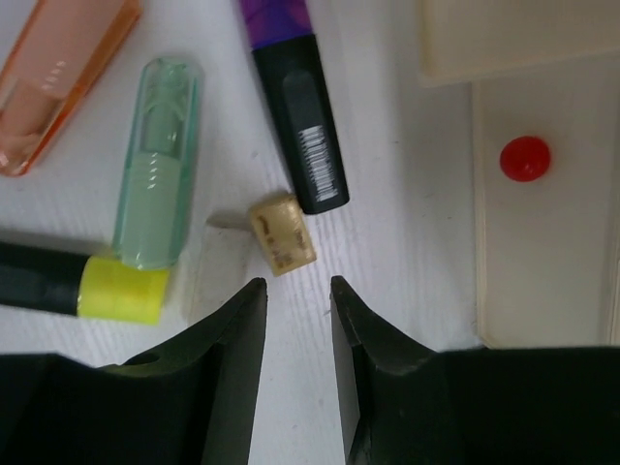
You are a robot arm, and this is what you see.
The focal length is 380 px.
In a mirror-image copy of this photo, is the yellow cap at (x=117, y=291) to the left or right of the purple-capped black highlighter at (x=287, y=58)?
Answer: Right
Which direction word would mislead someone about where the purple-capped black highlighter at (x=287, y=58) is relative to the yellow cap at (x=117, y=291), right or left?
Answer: Left
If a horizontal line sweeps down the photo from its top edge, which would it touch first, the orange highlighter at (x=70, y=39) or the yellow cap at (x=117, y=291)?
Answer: The orange highlighter
